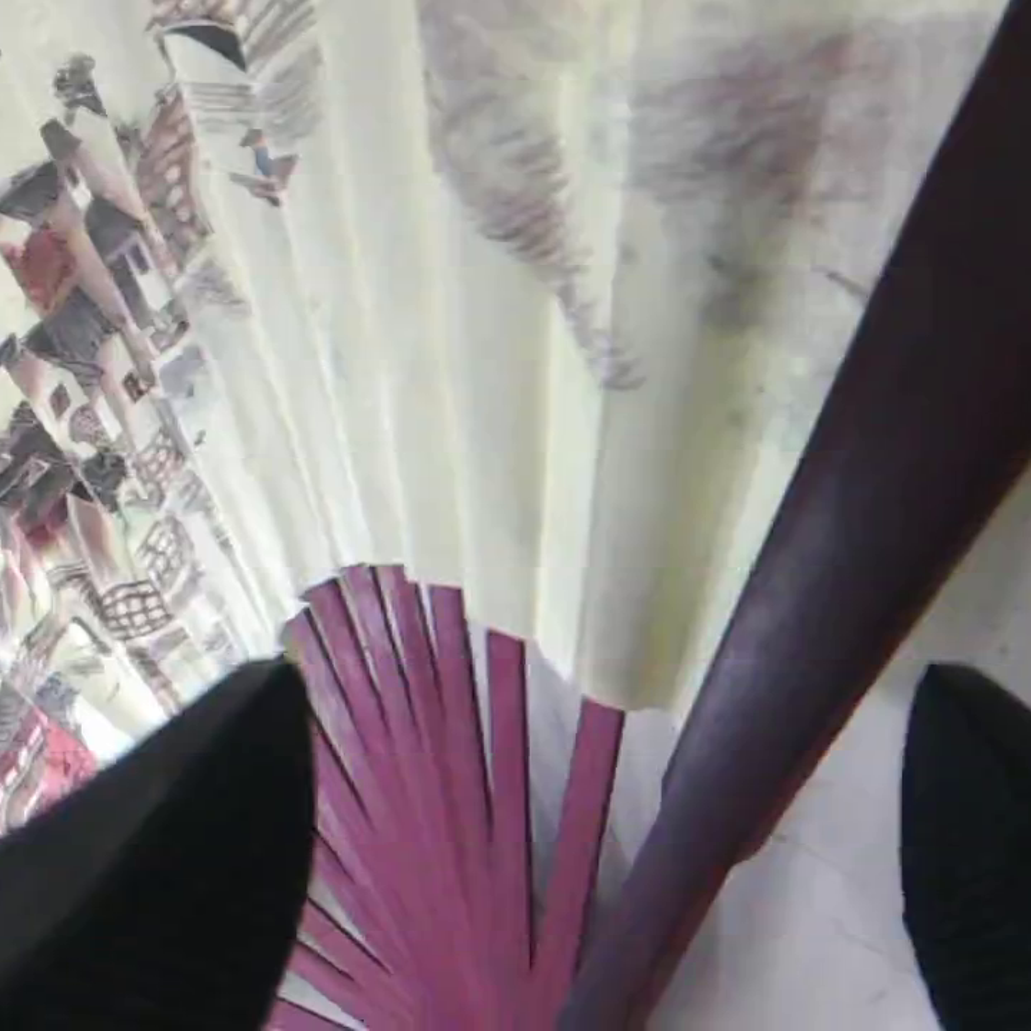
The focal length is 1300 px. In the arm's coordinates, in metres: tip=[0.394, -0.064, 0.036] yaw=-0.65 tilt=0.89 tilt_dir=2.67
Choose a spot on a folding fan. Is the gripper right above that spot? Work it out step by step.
Folding fan: at (417, 269)
Where the gripper would land: (825, 644)
Error right in the image: about -0.080 m
Error up in the image: about 0.019 m
Image right, in the arm's axes = (cos(yaw), sin(yaw)) = (cos(-0.65), sin(-0.65)) = (0.796, -0.605)
Image up, in the arm's axes = (-sin(yaw), cos(yaw)) = (0.605, 0.796)
Move = error right * image right + error up * image up = -0.080 * (0.796, -0.605) + 0.019 * (0.605, 0.796) = (-0.052, 0.064) m
Goal = tip + move = (0.394, -0.064) + (-0.052, 0.064) = (0.342, 0.000) m
Length of the move = sqrt((-0.052)^2 + 0.064^2) = 0.082 m
Lined up (within 0.02 m)? 0.082 >= 0.02, so no
